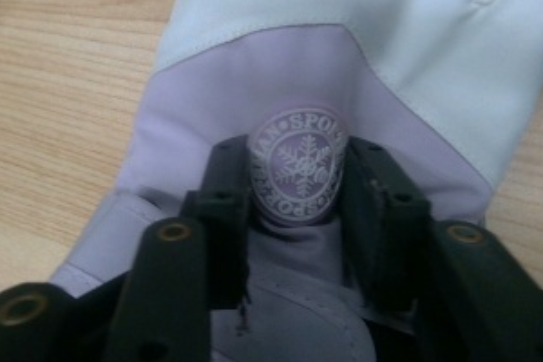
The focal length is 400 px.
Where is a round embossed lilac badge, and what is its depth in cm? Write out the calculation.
Pixel: (297, 143)
Edge pixels: (298, 109), (298, 223)
Apparent span = 223 − 109 = 114 px
Actual span ≈ 2.5 cm
Distance from the camera = focal length × actual span / apparent span = 400 × 2.5 / 114 = 8.8 cm
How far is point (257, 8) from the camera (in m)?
0.083
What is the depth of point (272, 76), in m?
0.083
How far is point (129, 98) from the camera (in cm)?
13.5
